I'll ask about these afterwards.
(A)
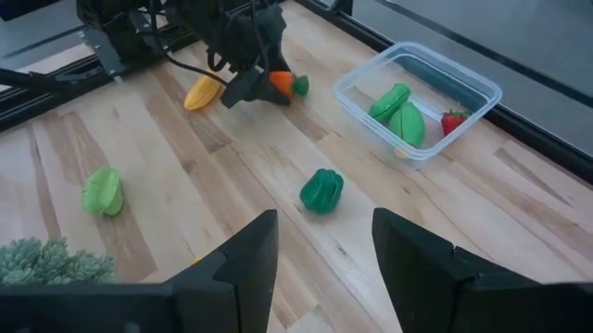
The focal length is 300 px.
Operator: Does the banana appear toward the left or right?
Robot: Left
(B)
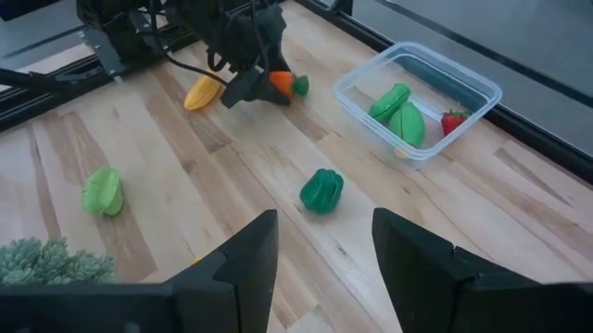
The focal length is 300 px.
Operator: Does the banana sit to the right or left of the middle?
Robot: Left
